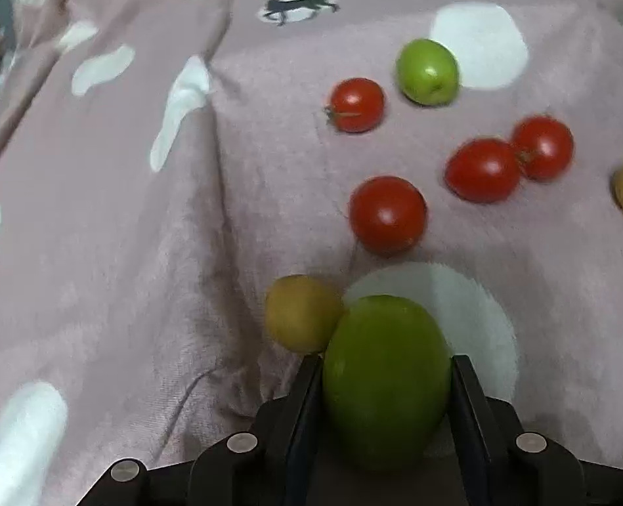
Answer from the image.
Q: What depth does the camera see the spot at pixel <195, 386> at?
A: Estimated at 4.1 in.
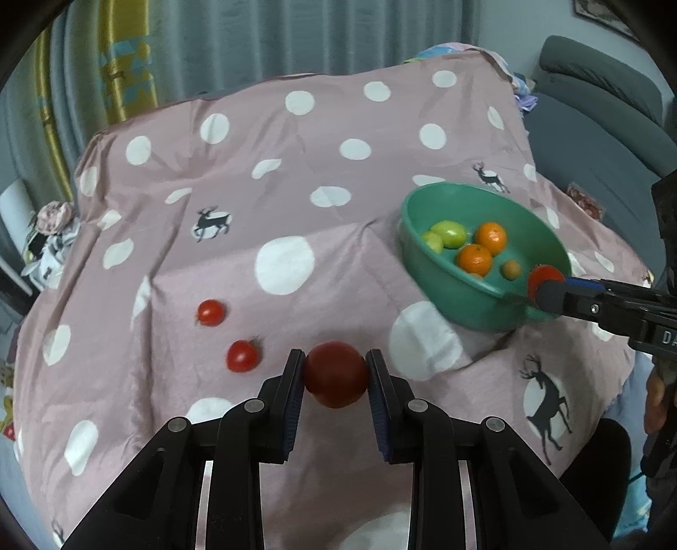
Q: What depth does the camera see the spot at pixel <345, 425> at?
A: Estimated at 7.2 in.
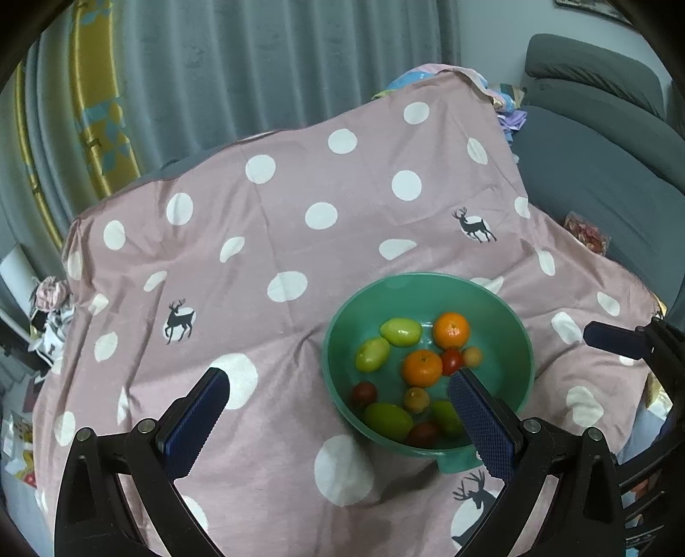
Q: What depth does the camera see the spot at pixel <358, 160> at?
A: Estimated at 21.3 in.
